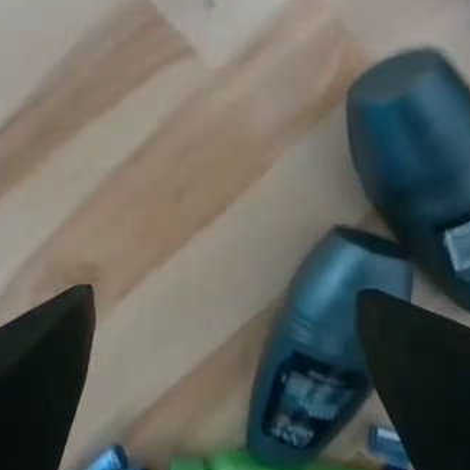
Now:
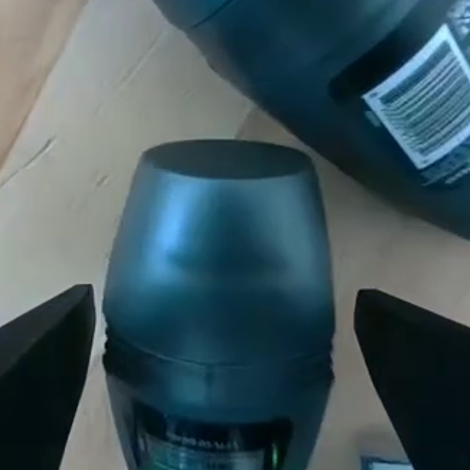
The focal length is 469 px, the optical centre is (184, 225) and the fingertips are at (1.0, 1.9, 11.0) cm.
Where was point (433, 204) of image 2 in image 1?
[455, 288]
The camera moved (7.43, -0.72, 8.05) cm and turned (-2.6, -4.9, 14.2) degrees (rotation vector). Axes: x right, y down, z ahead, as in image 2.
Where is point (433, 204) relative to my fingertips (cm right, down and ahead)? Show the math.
Match in image 1: (455, 288)
Lens distortion: small
With the camera's turn undone = (455, 288) rotated by (2.6, 4.9, -14.2) degrees = (516, 192)
Shift in x = 516 - 433 = 83 px
Pixels from centre = 516 - 184 = 332 px
Depth = (focal length × move right - pixels from centre × move ahead) / shift = (469 × 7.43 - 332 × 8.05) / 83 = (3484.67 - 2672.6) / 83 = 812.07 / 83 = 9.8 cm
Right of the camera = (x - centre x) × depth / focal length = (433 - 184) × 9.8 / 469 = 5.2 cm
Down from the camera = (y - centre y) × depth / focal length = (204 - 225) × 9.8 / 469 = -0.4 cm
Offset = (right, down, depth) - fingertips = (5.2, -0.4, 9.8) - (1.0, 1.9, 11.0) = (4.2, -2.3, -1.2) cm
Between the fingers? no
